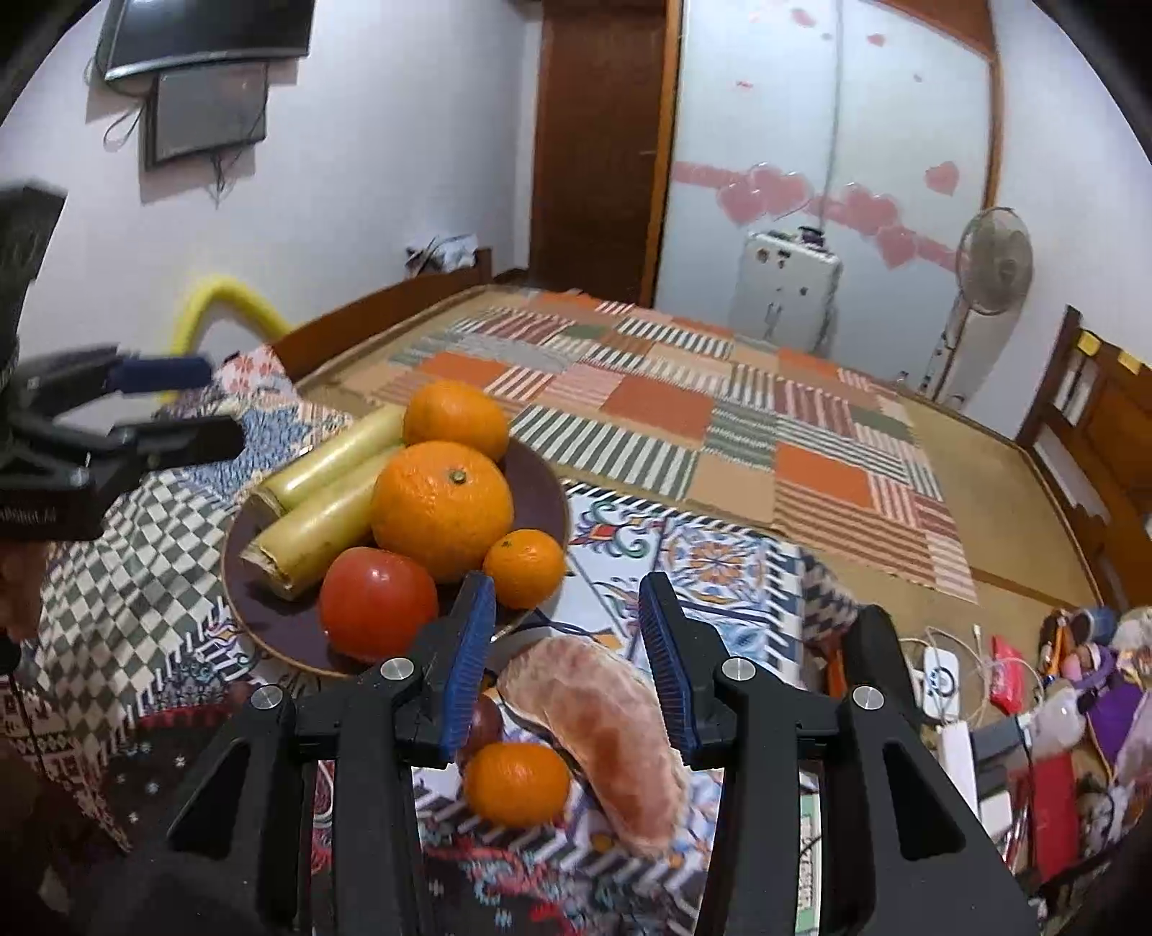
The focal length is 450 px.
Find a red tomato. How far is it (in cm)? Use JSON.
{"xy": [378, 596], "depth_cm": 14.3}
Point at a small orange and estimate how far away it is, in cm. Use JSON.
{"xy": [525, 564], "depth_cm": 17.1}
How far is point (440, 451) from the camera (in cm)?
19.5
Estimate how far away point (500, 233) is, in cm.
243.2
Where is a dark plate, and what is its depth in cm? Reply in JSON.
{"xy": [286, 628], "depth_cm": 16.6}
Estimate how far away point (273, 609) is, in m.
0.176
